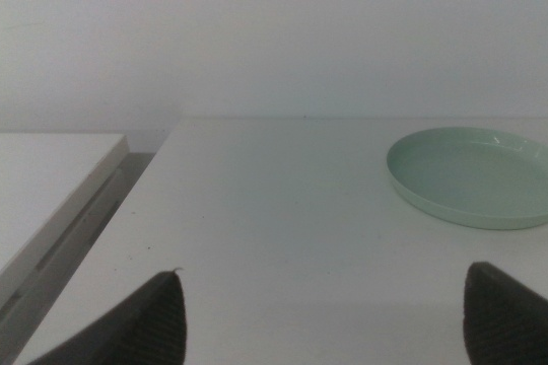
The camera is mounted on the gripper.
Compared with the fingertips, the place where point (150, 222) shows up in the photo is higher.
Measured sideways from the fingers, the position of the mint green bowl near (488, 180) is 18.0 centimeters right.
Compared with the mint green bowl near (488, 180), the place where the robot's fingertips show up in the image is lower.
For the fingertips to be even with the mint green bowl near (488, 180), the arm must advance 34.1 centimeters.
